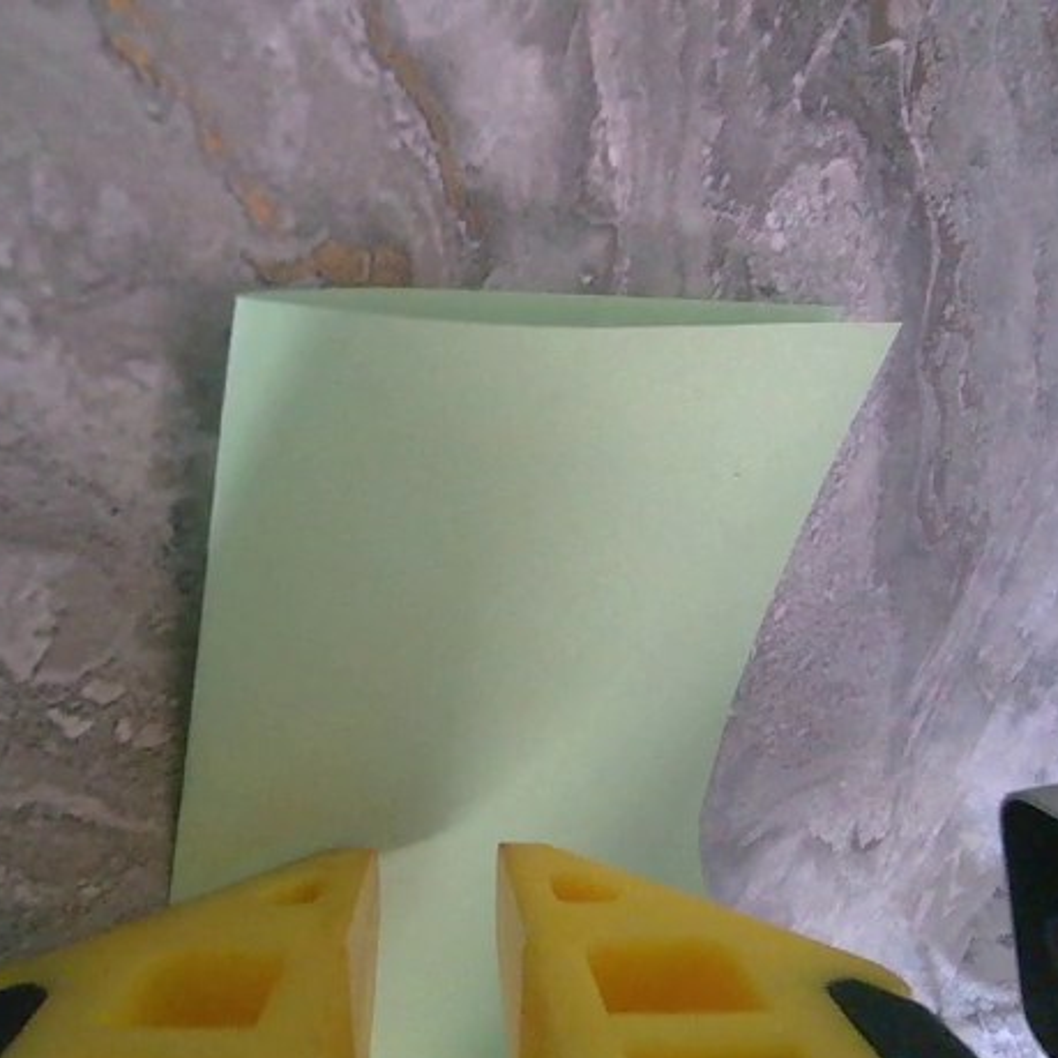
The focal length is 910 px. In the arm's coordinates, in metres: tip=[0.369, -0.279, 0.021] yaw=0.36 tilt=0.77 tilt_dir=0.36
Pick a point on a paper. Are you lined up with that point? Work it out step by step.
Paper: at (505, 524)
Where the gripper would land if it went straight down: (397, 869)
Error right in the picture ≈ 0.013 m
Error up in the picture ≈ 0.037 m
Picture right, in the arm's axes = (cos(yaw), sin(yaw)) = (cos(0.36), sin(0.36)) = (0.936, 0.352)
Picture up, in the arm's axes = (-sin(yaw), cos(yaw)) = (-0.352, 0.936)
Move = error right × picture right + error up × picture up = 0.013 × (0.936, 0.352) + 0.037 × (-0.352, 0.936) = (-0.001, 0.039) m
Target = tip + move = (0.369, -0.279) + (-0.001, 0.039) = (0.368, -0.240) m
Length of the move = √((-0.001)² + 0.039²) = 0.039 m
Lined up (within 0.02 m)? 0.039 ≥ 0.02, so no
